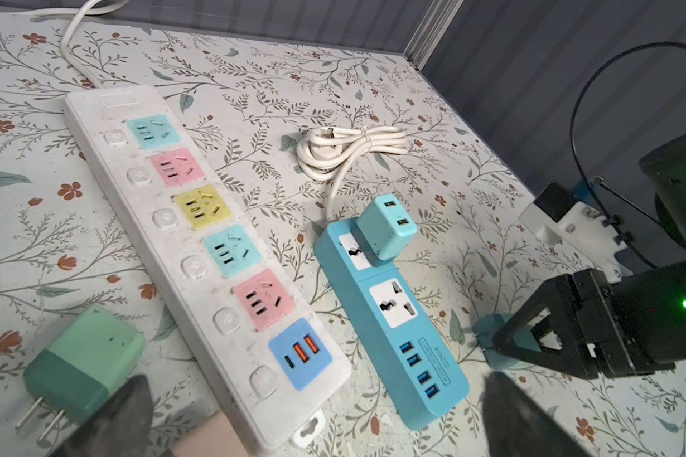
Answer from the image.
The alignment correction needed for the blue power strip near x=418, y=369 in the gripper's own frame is 3.0 in to the right and 5.9 in down.
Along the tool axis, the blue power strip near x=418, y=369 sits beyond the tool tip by 4.9 in.
